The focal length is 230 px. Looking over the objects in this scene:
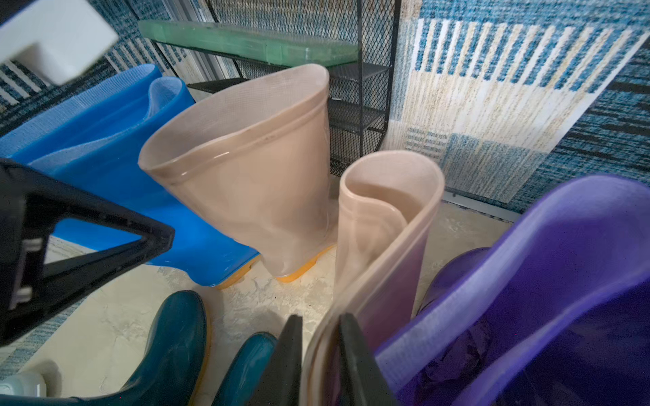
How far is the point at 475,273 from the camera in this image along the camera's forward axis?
106 millimetres

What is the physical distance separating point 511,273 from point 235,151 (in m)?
0.188

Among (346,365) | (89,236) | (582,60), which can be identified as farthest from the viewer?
(582,60)

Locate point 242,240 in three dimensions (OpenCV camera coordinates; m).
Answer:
(-0.090, 0.042, 0.262)

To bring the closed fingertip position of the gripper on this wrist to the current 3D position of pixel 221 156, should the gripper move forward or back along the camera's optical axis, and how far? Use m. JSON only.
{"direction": "forward", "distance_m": 0.079}

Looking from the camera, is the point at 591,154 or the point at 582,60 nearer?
the point at 582,60

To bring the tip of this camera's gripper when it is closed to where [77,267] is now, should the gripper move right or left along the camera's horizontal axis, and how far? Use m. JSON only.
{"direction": "left", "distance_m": 0.131}

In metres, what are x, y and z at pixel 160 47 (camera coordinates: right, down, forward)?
(-0.311, -0.277, 0.440)

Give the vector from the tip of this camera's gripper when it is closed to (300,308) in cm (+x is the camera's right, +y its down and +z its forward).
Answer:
(-3.3, 10.6, 26.2)

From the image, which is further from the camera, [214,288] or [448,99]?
[214,288]

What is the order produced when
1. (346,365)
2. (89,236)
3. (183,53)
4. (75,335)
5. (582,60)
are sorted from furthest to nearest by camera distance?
(183,53) > (75,335) > (582,60) > (89,236) > (346,365)

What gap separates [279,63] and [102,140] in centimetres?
16.4

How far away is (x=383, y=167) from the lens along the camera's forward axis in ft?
0.448

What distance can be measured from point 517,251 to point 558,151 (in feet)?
1.078

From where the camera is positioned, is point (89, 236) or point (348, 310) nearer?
point (348, 310)

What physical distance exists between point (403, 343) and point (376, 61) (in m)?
0.349

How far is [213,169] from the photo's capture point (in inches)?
7.02

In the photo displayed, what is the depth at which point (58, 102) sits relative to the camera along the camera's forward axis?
34.4 cm

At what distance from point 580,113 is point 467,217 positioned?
0.192m

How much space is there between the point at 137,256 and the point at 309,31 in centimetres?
37.4

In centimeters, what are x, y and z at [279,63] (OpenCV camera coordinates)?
(-4.2, -12.8, 22.7)

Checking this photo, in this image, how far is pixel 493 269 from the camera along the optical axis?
0.108 m

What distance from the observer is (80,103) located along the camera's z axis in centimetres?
22.3

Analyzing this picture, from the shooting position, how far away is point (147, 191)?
0.221 meters

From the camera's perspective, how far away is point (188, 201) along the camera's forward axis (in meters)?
0.192

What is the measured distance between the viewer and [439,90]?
34.1 cm

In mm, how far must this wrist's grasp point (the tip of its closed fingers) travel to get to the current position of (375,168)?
87
